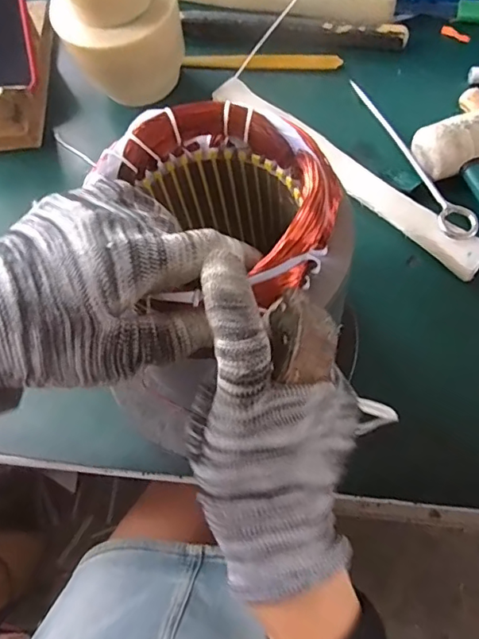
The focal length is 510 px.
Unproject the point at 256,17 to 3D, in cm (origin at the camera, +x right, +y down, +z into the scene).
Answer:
(1.9, -32.2, 53.9)

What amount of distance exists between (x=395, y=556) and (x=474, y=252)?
83.3cm

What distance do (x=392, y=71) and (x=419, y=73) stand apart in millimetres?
28

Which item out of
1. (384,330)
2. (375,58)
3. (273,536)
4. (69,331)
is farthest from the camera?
(375,58)

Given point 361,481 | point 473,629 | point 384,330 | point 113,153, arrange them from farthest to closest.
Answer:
point 473,629
point 384,330
point 361,481
point 113,153

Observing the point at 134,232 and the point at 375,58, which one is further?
the point at 375,58

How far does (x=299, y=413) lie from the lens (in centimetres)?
21.9

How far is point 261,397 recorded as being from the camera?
212mm

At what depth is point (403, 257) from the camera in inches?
16.68

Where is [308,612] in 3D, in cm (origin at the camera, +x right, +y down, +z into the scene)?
(3.4, 14.4, 24.9)

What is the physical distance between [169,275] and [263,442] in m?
0.082

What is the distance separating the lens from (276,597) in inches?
9.23

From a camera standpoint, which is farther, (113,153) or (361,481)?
(361,481)

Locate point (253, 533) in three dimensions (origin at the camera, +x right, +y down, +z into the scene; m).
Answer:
(0.007, 0.098, 0.233)

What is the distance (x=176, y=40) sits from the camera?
476 mm

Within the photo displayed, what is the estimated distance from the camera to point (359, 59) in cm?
52.5

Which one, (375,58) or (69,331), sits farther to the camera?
(375,58)

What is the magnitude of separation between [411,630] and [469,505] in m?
0.813

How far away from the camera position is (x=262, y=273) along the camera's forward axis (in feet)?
0.780

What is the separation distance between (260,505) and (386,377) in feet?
0.663

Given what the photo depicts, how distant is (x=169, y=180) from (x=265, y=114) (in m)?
0.073

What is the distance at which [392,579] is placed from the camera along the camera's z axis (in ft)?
3.321

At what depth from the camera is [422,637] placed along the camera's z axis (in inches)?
38.34
